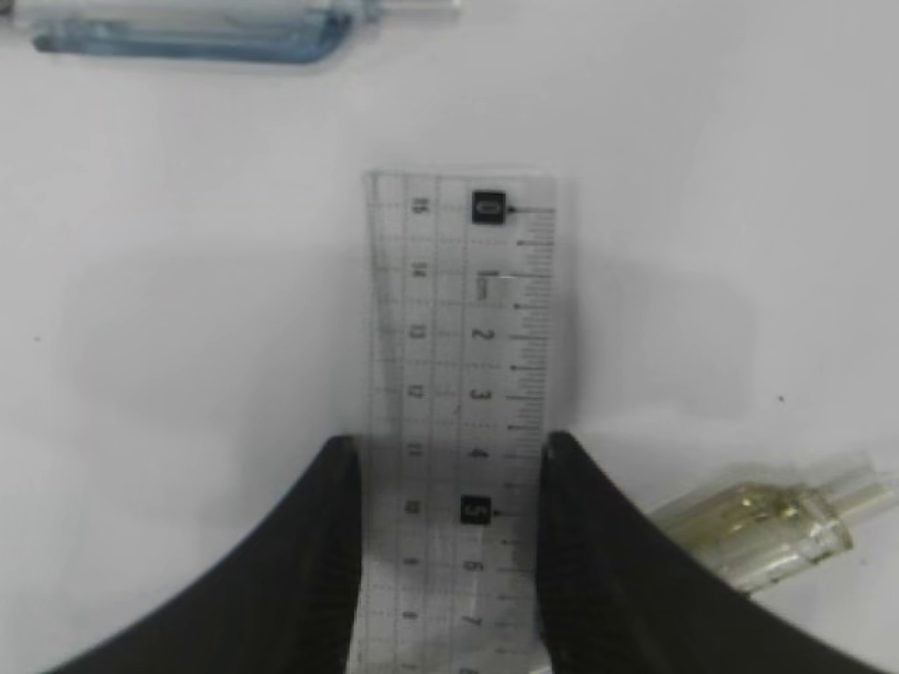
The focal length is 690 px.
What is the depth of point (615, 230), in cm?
10.8
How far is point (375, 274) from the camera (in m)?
0.111
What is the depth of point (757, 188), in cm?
10.6
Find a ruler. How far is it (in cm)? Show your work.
Location: (460, 242)
Edges: (368, 421), (542, 428)
Apparent size = sqrt((542 - 368)^2 + (428 - 421)^2) = 174 px
Physical size: about 2.9 cm
Depth = focal length * physical size / apparent size = 690 * 2.9 / 174 = 11.5 cm
